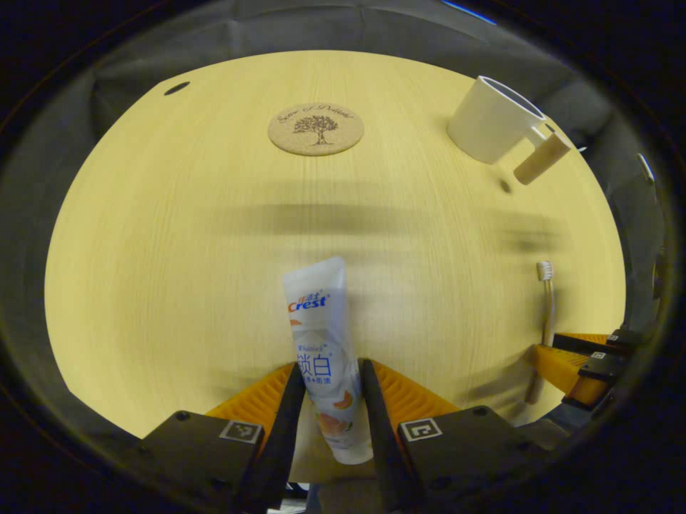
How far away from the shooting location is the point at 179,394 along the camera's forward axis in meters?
0.115

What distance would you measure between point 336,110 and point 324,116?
0.021m

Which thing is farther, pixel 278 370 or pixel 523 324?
pixel 523 324

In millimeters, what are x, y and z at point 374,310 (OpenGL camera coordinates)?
(22, -42, -154)

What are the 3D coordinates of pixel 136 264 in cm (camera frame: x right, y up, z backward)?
(-18.6, -0.6, -14.3)

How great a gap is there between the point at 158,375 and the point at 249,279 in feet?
0.433

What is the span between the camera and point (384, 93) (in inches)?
9.80

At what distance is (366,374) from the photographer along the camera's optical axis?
0.407ft

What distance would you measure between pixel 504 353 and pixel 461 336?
60 millimetres

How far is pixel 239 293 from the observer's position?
147 millimetres

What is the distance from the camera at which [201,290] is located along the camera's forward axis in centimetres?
14.5

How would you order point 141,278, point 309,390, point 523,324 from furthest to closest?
point 523,324 → point 141,278 → point 309,390

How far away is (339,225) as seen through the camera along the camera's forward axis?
17.0cm

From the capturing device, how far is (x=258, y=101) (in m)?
0.224

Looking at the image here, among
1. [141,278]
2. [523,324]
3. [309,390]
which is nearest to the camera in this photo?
[309,390]

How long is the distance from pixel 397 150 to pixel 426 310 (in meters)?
0.171

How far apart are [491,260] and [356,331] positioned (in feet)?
0.458

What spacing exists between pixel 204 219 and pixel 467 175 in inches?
10.14

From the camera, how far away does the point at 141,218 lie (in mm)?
158

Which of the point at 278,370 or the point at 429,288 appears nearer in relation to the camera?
the point at 278,370

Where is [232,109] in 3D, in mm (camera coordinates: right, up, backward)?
(-143, 224, -216)

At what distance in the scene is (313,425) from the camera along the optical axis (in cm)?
12.3

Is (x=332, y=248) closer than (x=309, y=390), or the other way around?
(x=309, y=390)
